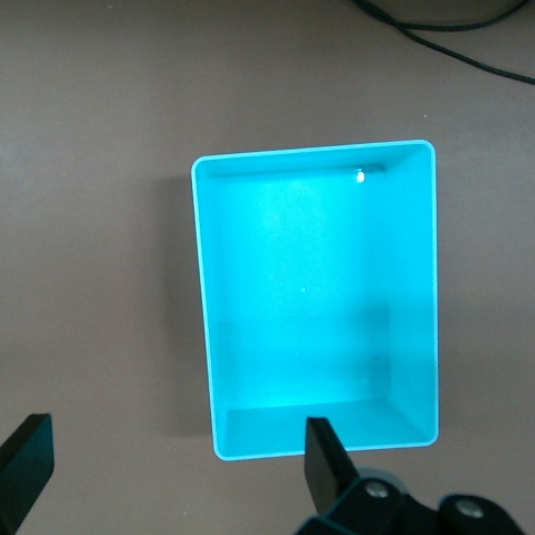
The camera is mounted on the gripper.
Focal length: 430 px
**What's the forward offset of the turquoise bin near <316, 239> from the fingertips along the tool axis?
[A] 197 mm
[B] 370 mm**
[B]

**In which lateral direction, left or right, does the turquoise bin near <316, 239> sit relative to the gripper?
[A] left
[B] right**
[B]

